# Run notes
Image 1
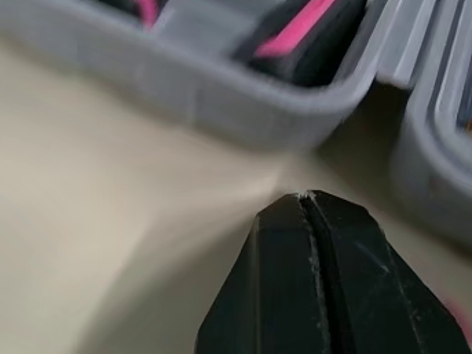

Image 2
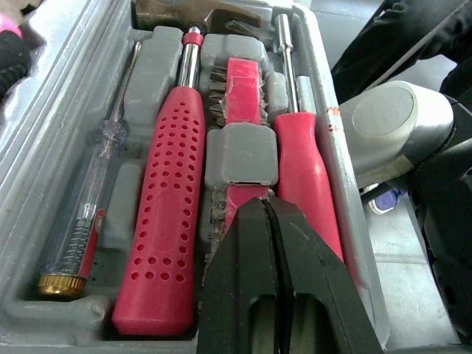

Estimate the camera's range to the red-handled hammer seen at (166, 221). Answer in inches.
The camera's distance to the red-handled hammer seen at (166, 221) comes out to 3.5 inches.

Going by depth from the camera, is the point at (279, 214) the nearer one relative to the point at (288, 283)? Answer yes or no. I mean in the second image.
No.

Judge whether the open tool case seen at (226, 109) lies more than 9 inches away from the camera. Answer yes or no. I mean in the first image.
No.

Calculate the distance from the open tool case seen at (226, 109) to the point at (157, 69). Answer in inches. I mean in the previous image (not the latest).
The estimated distance from the point at (157, 69) to the open tool case seen at (226, 109) is 0.5 inches.

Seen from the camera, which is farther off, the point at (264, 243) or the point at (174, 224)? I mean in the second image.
Depth comparison of the point at (264, 243) and the point at (174, 224): the farther is the point at (174, 224).

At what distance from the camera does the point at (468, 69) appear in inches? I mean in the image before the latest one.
Looking through the camera, the point at (468, 69) is about 4.0 inches away.

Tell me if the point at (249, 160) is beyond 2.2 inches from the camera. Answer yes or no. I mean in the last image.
Yes.

